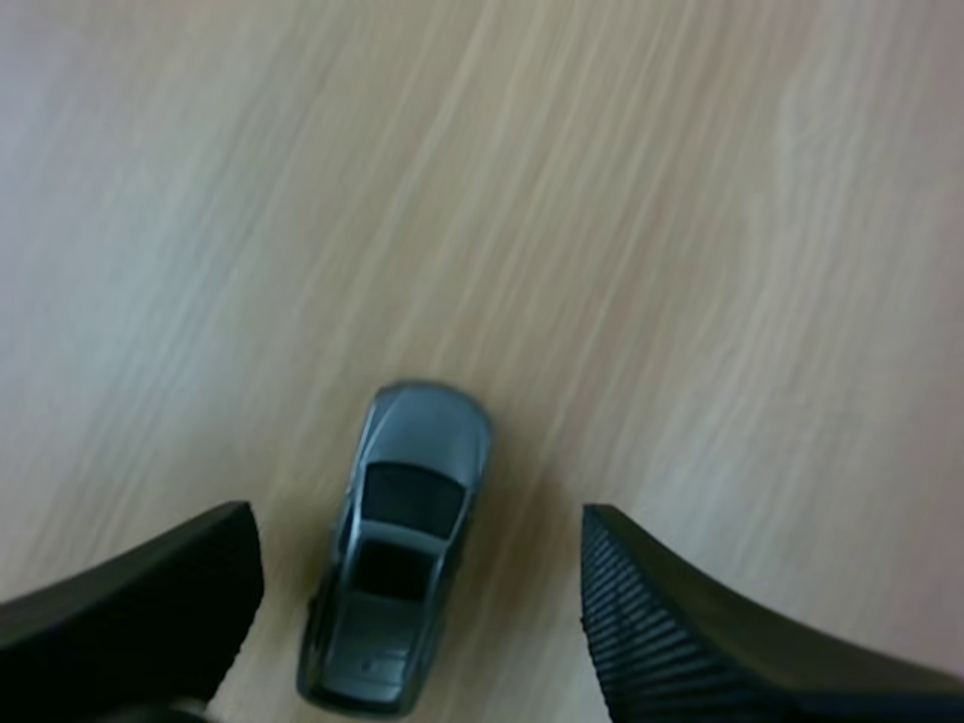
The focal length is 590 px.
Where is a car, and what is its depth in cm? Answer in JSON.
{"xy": [372, 631], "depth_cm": 10.8}
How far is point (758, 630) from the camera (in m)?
0.07
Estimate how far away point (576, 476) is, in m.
0.13
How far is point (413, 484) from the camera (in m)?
0.11
